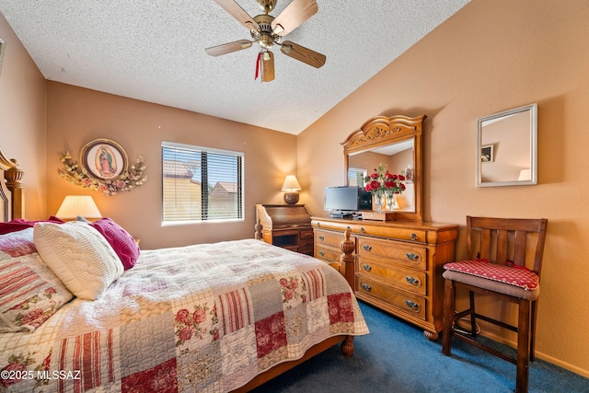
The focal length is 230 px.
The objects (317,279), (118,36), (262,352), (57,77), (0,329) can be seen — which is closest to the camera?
(0,329)

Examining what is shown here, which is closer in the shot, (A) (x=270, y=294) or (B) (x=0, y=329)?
(B) (x=0, y=329)

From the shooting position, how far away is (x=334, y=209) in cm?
324

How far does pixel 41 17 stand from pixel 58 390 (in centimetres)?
254

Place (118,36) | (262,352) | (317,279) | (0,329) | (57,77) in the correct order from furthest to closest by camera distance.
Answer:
(57,77)
(118,36)
(317,279)
(262,352)
(0,329)

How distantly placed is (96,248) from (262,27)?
1788 millimetres

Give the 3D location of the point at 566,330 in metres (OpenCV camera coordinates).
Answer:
(1.92, 0.95, 1.61)

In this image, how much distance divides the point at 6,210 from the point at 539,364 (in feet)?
12.9

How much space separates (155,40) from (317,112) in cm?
224

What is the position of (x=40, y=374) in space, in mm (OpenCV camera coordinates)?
(-871, 610, 782)

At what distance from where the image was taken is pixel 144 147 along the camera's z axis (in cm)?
291

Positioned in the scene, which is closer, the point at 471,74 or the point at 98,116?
the point at 471,74

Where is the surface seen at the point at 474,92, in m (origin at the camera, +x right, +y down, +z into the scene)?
(1.62, -0.94, 2.05)

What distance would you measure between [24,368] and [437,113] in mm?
3174

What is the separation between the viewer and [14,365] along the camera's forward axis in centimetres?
77

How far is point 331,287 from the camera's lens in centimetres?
160

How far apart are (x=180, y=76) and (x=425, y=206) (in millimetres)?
3043

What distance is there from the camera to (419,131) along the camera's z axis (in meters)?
2.41

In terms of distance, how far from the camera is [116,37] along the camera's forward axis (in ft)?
6.50

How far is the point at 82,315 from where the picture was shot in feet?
3.10

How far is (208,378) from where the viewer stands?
1083 millimetres

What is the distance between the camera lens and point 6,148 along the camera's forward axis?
171 centimetres

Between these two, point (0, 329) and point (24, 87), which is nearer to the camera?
point (0, 329)
